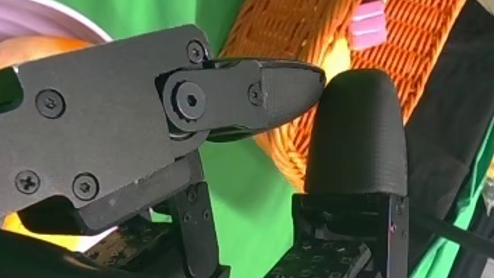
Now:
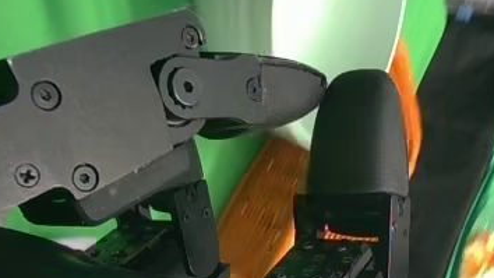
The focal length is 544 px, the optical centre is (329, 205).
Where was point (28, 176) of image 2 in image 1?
on the gripper
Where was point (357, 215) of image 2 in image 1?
moved
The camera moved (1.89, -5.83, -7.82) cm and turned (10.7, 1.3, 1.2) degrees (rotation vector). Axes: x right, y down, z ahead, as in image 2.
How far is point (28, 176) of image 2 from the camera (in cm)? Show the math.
Same point in image 1: it moves with the camera, so can't triangulate
Depth ≈ 9.3 cm
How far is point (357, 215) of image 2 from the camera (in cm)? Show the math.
Same point in image 1: it moved, so can't triangulate
Depth ≈ 15.3 cm
